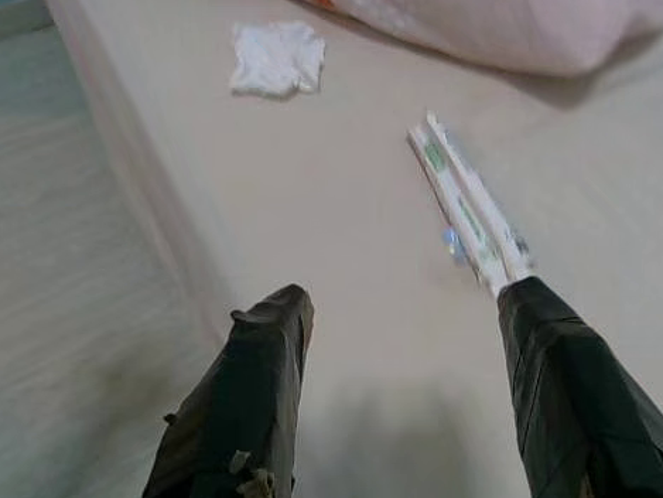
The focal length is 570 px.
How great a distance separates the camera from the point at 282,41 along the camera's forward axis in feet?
1.48

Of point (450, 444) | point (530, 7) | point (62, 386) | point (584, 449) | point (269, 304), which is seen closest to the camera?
point (584, 449)

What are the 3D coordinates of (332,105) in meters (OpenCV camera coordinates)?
(0.001, -0.106, 0.422)

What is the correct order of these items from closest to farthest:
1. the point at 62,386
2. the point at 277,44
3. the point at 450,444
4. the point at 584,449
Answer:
the point at 584,449
the point at 450,444
the point at 277,44
the point at 62,386

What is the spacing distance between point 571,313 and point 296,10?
17.41 inches

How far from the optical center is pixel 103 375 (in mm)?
821

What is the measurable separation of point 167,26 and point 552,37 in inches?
12.02

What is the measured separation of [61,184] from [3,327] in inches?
9.72

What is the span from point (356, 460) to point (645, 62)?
36.6cm

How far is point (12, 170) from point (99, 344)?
36.9 cm

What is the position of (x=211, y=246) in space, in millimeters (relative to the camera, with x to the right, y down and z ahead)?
(-77, -2, 374)

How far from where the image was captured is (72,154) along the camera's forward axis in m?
0.99

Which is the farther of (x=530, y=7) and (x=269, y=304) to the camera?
(x=530, y=7)

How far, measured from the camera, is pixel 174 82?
0.45 metres

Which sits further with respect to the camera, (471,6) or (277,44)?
(277,44)

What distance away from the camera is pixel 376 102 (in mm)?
420

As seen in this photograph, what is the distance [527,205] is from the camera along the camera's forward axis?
0.37 m

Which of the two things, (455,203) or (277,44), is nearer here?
(455,203)

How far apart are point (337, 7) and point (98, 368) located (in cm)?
62.2

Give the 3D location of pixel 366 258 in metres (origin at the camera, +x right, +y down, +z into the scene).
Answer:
(0.022, 0.005, 0.355)

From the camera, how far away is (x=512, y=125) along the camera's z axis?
40.3 cm

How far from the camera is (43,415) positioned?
0.81 meters

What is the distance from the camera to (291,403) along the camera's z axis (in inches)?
3.40
